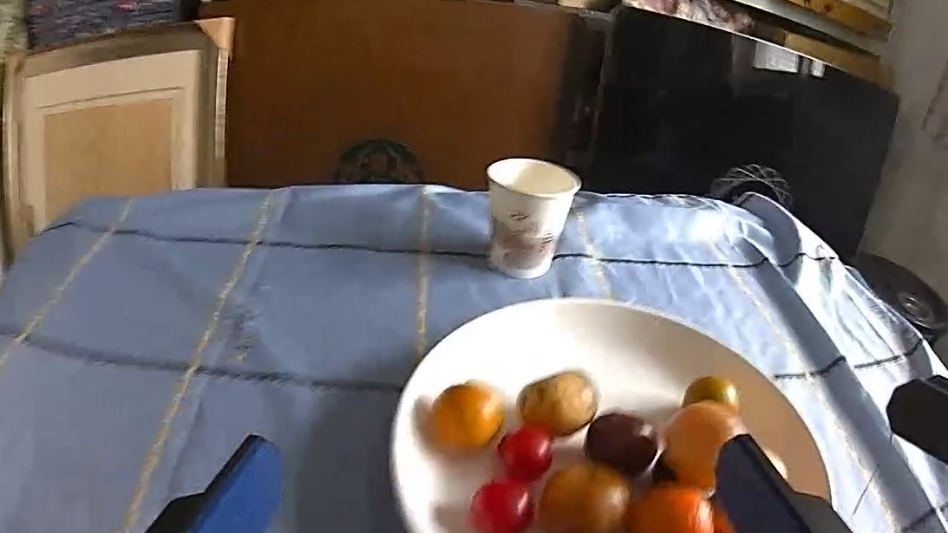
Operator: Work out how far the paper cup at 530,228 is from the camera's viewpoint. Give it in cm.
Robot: 42.8 cm.
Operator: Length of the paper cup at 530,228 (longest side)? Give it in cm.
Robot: 10.5 cm.
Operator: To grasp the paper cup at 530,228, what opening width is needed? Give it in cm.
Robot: 6.6 cm.
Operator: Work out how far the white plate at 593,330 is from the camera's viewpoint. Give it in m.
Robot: 0.373 m.
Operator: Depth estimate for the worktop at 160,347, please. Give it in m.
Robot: 0.321 m.
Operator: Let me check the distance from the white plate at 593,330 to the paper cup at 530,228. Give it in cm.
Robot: 10.4 cm.
